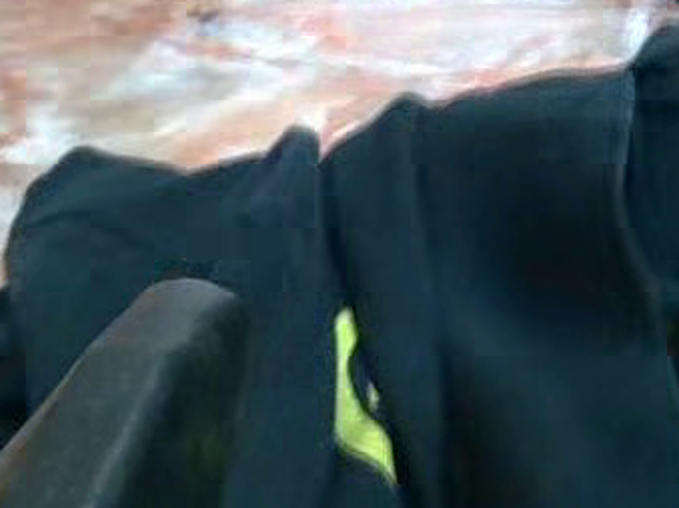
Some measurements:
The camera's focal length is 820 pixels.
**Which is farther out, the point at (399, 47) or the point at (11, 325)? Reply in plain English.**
Between the point at (399, 47) and the point at (11, 325), the greater distance from the camera belongs to the point at (399, 47).

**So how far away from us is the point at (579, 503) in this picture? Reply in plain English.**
Measured from the camera, the point at (579, 503) is 0.136 m away.

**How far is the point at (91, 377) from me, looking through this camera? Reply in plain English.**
From the viewpoint of this photo, the point at (91, 377) is 0.073 m away.

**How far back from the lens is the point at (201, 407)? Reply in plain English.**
Looking through the camera, the point at (201, 407) is about 0.079 m away.

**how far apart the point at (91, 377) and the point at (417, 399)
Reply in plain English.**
The estimated distance from the point at (417, 399) to the point at (91, 377) is 0.106 m.

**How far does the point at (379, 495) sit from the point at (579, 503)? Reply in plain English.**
Measured in 3D, the distance from the point at (579, 503) to the point at (379, 495) is 0.041 m.

